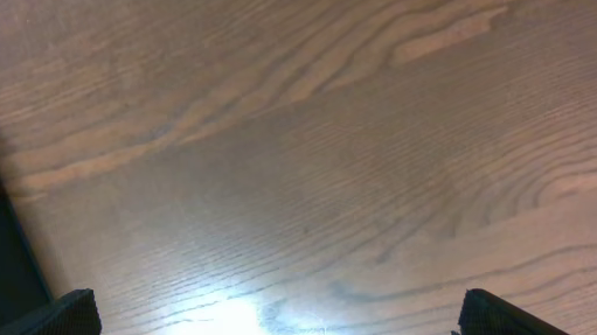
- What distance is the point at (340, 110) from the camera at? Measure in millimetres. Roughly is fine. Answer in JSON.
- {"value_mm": 372}
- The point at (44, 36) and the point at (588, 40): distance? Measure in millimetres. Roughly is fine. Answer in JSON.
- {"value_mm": 522}
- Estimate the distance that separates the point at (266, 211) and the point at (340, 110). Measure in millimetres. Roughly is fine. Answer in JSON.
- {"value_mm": 122}
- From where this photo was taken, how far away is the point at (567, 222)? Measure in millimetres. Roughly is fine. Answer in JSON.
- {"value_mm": 388}
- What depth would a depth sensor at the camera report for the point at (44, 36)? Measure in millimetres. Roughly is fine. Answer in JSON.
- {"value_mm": 355}
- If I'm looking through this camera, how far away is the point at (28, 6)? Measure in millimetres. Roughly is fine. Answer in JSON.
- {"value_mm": 353}
